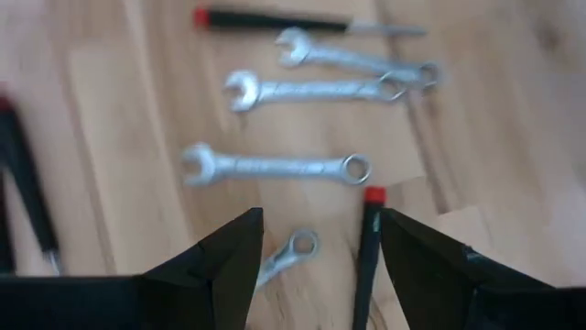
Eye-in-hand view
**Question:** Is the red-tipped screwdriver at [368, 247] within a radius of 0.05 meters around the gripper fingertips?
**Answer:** no

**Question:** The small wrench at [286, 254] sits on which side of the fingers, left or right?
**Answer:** left

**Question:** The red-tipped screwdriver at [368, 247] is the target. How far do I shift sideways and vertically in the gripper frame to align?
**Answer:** right 0.039 meters / down 0.064 meters

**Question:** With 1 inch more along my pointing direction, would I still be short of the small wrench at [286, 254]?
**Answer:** yes

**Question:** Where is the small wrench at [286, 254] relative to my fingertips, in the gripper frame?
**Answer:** left 0.016 meters / down 0.068 meters / forward 0.068 meters

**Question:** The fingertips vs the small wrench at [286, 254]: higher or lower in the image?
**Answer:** higher

